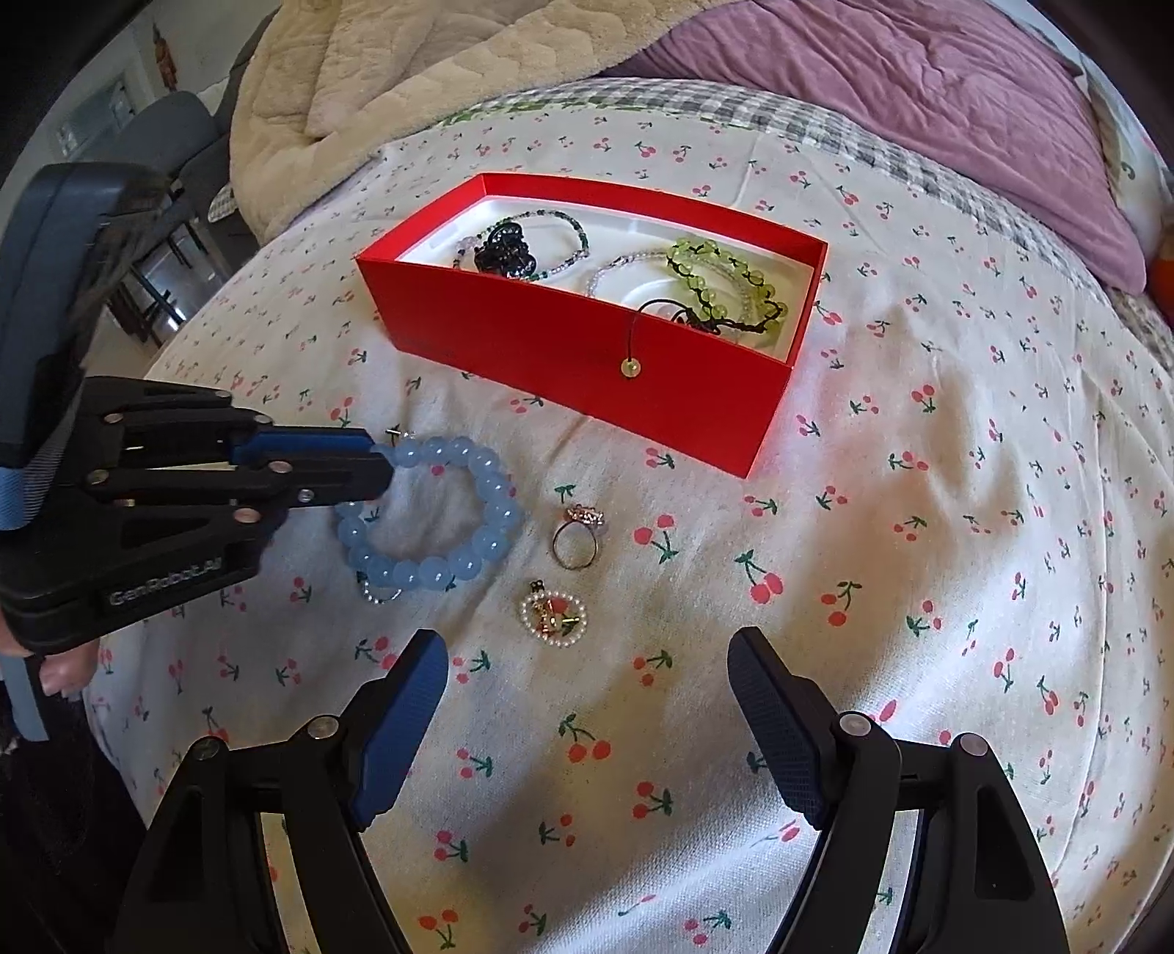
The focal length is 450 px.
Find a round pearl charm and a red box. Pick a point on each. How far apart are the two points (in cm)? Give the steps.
Round pearl charm: pixel (551, 618), depth ≈ 14.0 cm
Red box: pixel (587, 382), depth ≈ 15.4 cm
Gap across the image ≈ 8.0 cm
Depth gap = 15.4 - 14.0 = 1.4 cm
Distance = √(gap across the image² + depth gap²) = √(8.0² + 1.4²) = 8.1 cm
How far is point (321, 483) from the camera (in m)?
0.126
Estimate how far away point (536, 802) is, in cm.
11.4
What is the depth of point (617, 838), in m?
0.096
